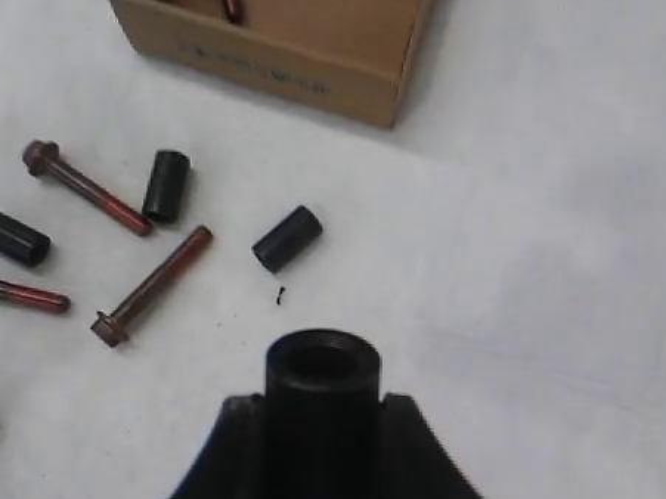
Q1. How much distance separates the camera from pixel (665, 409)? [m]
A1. 0.349 metres

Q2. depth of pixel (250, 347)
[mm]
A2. 348 millimetres

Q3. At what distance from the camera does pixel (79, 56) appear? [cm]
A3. 37.3 centimetres

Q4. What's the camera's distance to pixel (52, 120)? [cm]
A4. 36.7 centimetres

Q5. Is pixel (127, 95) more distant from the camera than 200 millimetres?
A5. yep

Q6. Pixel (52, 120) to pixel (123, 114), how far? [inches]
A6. 1.4 inches

